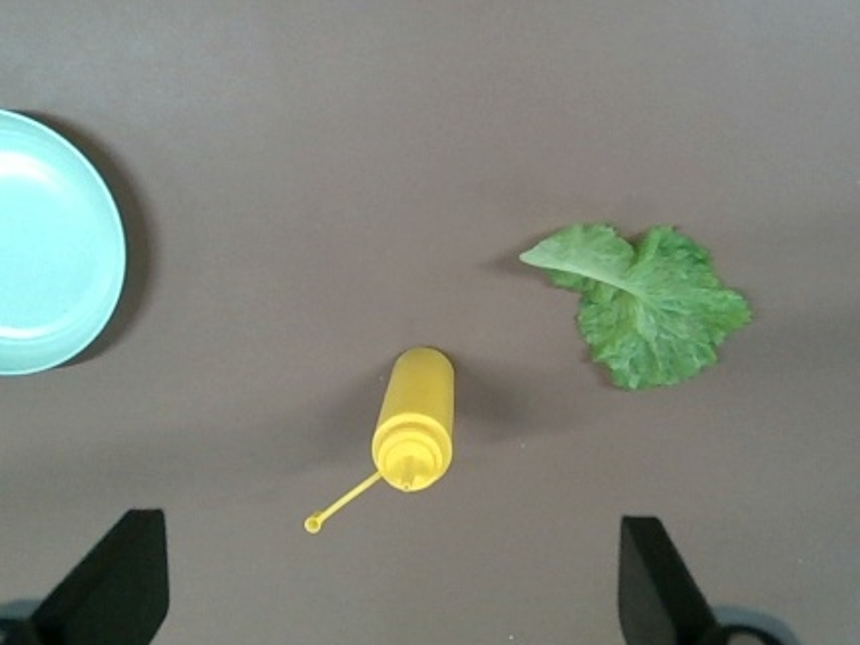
**Question:** If a cloth is pulled across the picture starting from the left edge, which gets covered first: the lettuce leaf or the yellow squeeze bottle at (417, 417)?
**Answer:** the yellow squeeze bottle

**Question:** Between saying the lettuce leaf is on the photo's right and saying it is on the photo's left, which is accurate, the first or the second?
**Answer:** the first

